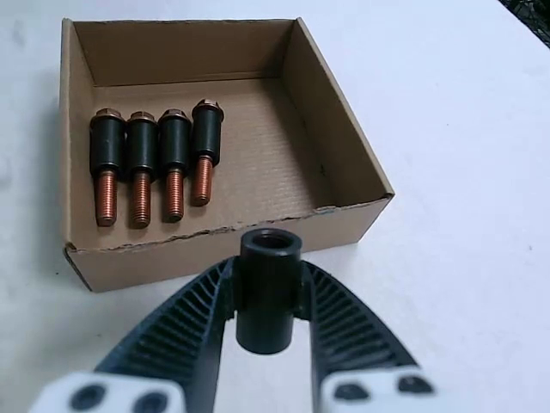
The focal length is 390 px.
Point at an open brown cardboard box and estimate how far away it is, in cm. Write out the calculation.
Pixel: (215, 239)
Opposite edges: (63, 156), (371, 149)
Size in the image = √((371 - 63)² + (156 - 149)²) = 308 px
Real size ≈ 15.0 cm
Depth = focal length × real size / size in the image = 390 × 15.0 / 308 = 19.0 cm
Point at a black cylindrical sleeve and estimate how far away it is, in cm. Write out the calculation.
Pixel: (271, 258)
Opposite edges: (266, 354), (270, 229)
Size in the image = √((270 - 266)² + (354 - 229)²) = 125 px
Real size ≈ 4.2 cm
Depth = focal length × real size / size in the image = 390 × 4.2 / 125 = 13.1 cm
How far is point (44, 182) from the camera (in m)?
0.22
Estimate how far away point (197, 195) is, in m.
0.22
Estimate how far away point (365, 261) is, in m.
0.23
